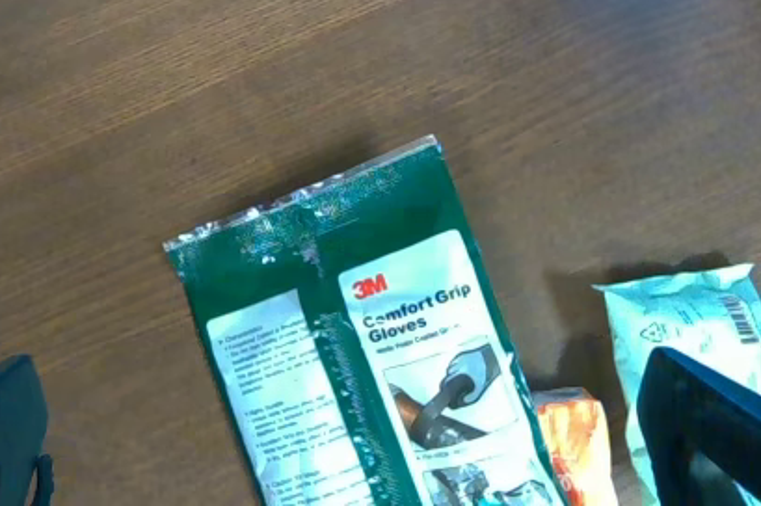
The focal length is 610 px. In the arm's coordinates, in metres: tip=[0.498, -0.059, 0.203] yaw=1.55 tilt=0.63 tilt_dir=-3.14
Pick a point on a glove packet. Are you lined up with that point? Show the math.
Glove packet: pixel (367, 372)
Spot straight below the gripper: (350, 314)
Error right in the image ≈ 0.009 m
Error up in the image ≈ -0.026 m
Image right, in the arm's axes = (cos(yaw), sin(yaw)) = (cos(1.55), sin(1.55)) = (0.021, 1.000)
Image up, in the arm's axes = (-sin(yaw), cos(yaw)) = (-1.000, 0.021)
Move = error right × image right + error up × image up = 0.009 × (0.021, 1.000) + (-0.026) × (-1.000, 0.021) = (0.026, 0.008) m
New position = tip + move = (0.498, -0.059) + (0.026, 0.008) = (0.524, -0.051) m
Distance to move = √(0.026² + 0.008²) = 0.027 m
Lined up (within 0.02 m)? 0.027 ≥ 0.02, so no
